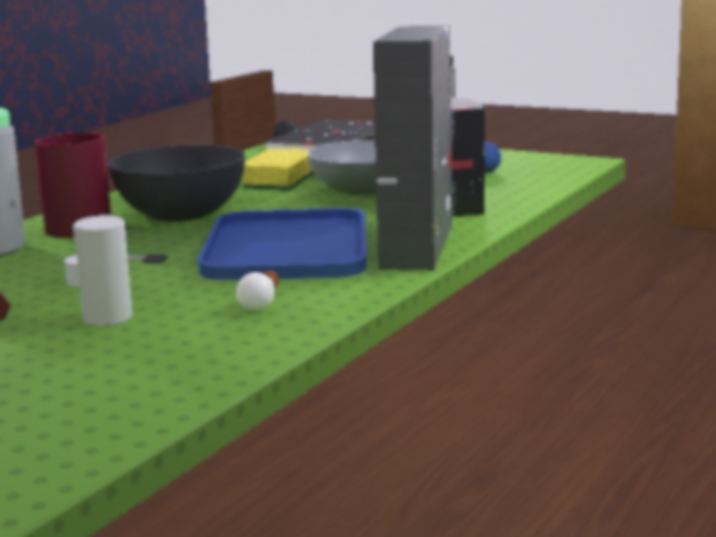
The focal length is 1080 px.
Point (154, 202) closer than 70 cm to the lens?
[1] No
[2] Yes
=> 1
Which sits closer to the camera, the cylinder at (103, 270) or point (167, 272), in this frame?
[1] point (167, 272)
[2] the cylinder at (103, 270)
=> 2
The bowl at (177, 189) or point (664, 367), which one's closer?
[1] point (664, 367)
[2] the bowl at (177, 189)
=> 2
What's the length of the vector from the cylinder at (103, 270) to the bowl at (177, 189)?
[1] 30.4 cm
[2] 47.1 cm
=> 1
